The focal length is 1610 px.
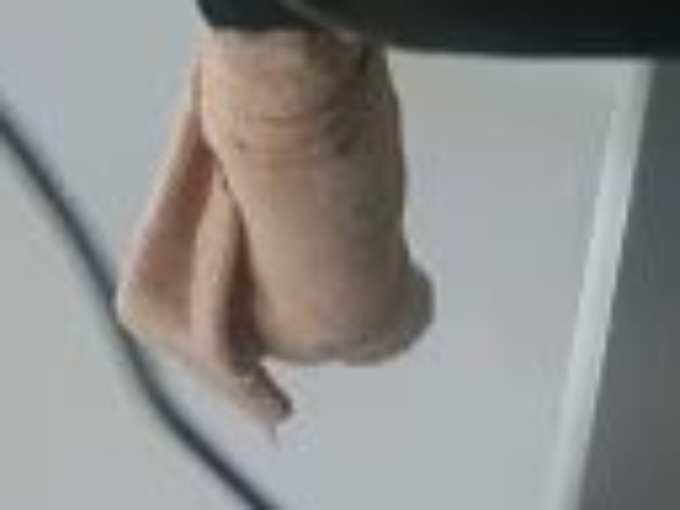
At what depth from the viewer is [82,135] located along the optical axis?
416mm

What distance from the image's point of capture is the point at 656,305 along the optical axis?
0.38 metres

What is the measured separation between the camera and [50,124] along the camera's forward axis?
1.373ft

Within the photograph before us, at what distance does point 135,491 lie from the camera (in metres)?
0.38

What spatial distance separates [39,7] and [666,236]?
0.573ft

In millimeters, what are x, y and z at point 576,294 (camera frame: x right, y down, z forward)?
(57, 10, 385)

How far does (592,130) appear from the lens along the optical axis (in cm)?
40.2

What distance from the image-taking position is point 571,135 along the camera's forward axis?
0.40 metres

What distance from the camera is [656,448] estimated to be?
36.6cm

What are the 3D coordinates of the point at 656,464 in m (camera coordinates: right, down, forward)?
(0.072, 0.048, 0.365)

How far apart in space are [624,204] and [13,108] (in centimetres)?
15.7

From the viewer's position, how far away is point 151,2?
43.2cm

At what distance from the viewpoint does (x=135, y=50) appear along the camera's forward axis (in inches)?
16.76

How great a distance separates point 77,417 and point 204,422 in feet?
0.10

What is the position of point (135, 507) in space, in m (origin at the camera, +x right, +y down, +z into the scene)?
(-0.046, 0.057, 0.379)
